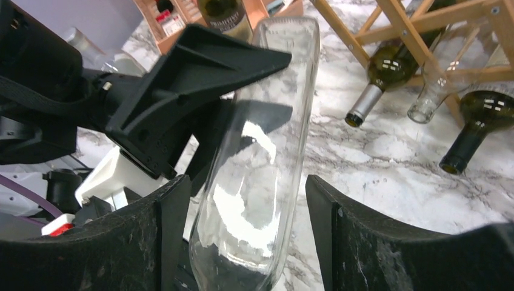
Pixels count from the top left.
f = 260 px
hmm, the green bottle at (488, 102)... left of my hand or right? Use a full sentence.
Horizontally, the green bottle at (488, 102) is offset from the gripper to the right.
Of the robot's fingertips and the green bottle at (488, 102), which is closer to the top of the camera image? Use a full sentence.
The green bottle at (488, 102) is closer to the top edge than the robot's fingertips.
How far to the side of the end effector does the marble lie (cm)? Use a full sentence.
The off-center distance of the marble from the gripper centerline is 21.5 cm to the right.
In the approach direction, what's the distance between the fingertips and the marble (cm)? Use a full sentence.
The forward offset of the marble from the gripper's fingertips along the approach axis is 20.2 cm.
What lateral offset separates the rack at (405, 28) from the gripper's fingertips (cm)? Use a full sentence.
The left/right gap between the gripper fingers and the rack at (405, 28) measures 20.7 cm to the right.
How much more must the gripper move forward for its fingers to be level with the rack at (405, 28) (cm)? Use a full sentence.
To be level with the rack at (405, 28), the gripper must still advance 27.1 cm.
